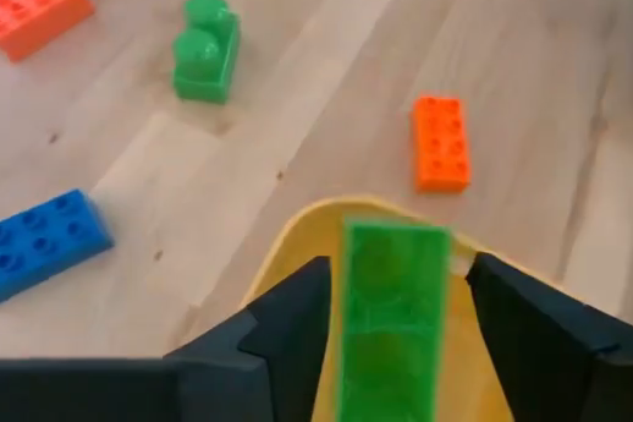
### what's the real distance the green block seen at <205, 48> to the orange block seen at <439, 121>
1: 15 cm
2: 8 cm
1

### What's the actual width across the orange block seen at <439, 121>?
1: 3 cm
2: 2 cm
1

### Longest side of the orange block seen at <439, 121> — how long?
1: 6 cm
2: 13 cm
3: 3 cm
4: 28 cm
1

